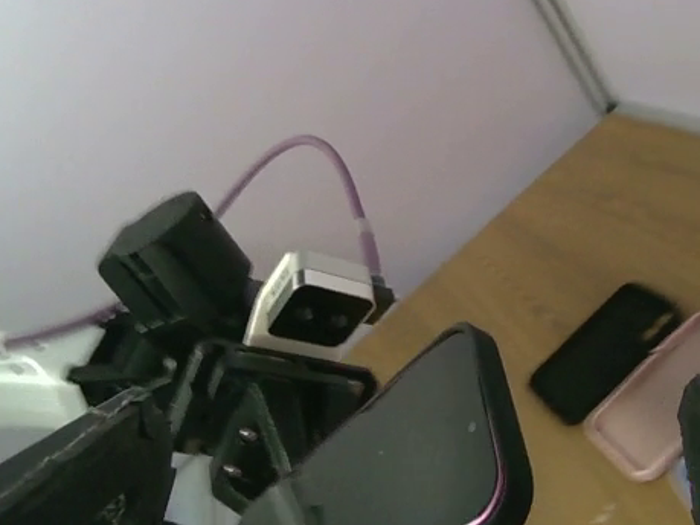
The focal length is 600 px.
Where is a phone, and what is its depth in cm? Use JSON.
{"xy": [612, 342], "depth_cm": 56.2}
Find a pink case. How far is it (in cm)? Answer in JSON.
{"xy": [632, 426], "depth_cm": 49.1}
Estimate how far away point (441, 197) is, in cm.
88.2
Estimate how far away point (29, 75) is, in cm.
66.3
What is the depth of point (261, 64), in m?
0.744
